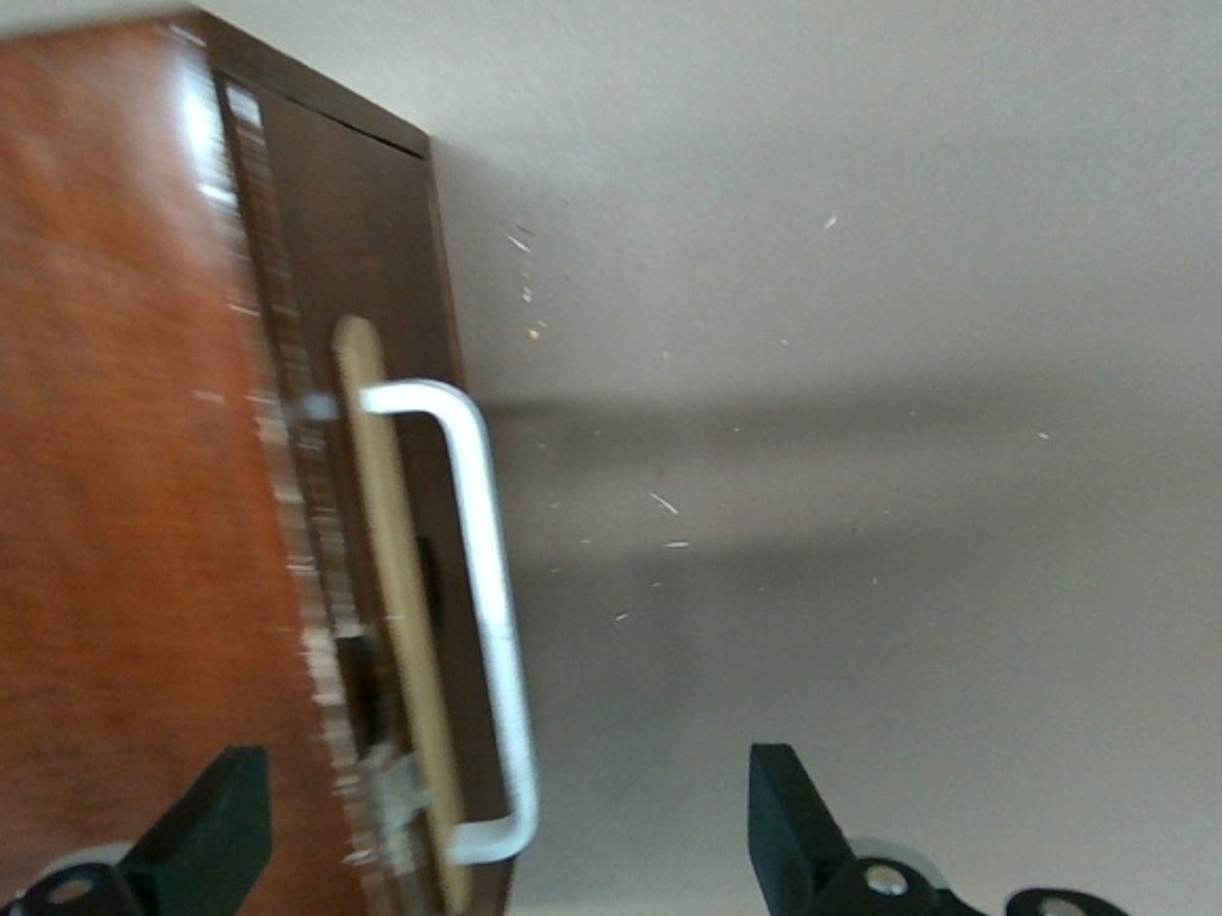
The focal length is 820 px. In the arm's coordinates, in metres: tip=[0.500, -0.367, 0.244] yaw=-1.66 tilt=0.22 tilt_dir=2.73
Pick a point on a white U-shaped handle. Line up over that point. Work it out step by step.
White U-shaped handle: pixel (484, 585)
Spot straight below the gripper: (575, 445)
Error right in the image ≈ -0.019 m
Error up in the image ≈ 0.000 m
Image right, in the arm's axes = (cos(yaw), sin(yaw)) = (cos(-1.66), sin(-1.66)) = (-0.089, -0.996)
Image up, in the arm's axes = (-sin(yaw), cos(yaw)) = (0.996, -0.089)
Move = error right × image right + error up × image up = -0.019 × (-0.089, -0.996) + 0.000 × (0.996, -0.089) = (0.002, 0.019) m
Target = tip + move = (0.500, -0.367) + (0.002, 0.019) = (0.502, -0.348) m
Distance to move = √(0.002² + 0.019²) = 0.019 m
Lined up already (within 0.02 m)? 0.019 < 0.02, so yes
